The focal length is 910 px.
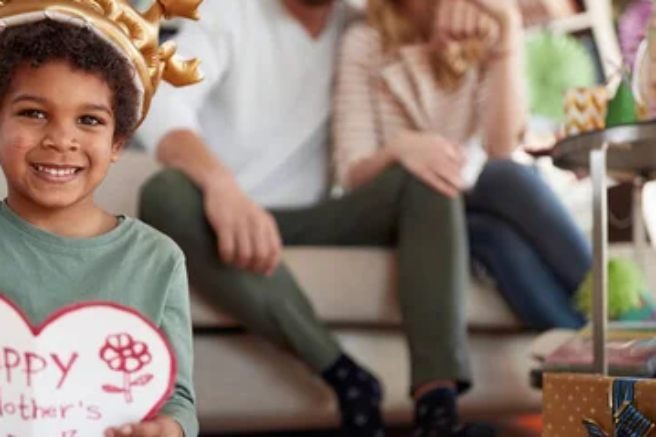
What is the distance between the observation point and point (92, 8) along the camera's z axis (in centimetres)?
75

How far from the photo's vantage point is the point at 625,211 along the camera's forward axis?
202 centimetres

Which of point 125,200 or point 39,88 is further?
point 125,200

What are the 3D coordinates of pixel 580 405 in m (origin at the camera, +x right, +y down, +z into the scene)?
(0.27, 0.20, 0.96)

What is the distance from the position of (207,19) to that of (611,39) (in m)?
1.72

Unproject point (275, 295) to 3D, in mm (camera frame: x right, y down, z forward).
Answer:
(-86, 125, 1476)

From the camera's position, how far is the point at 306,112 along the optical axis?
197cm

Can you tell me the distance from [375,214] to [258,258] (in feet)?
0.87

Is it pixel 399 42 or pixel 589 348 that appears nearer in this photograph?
pixel 589 348

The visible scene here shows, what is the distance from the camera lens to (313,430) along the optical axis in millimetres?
1979

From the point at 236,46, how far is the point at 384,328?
0.67 m

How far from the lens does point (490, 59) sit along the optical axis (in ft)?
5.85

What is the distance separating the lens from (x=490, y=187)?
1738mm

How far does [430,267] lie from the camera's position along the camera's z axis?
1.47 metres

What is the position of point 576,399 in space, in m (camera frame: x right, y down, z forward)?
(0.27, 0.19, 0.96)

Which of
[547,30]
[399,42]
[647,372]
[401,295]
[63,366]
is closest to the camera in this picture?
[63,366]

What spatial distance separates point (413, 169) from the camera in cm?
152

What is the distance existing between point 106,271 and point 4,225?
0.09 metres

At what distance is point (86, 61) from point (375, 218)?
3.01ft

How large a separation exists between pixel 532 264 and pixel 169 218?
2.29 ft

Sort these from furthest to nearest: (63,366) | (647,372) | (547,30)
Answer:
(547,30)
(647,372)
(63,366)

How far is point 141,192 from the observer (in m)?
1.53

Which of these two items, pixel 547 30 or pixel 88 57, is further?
pixel 547 30
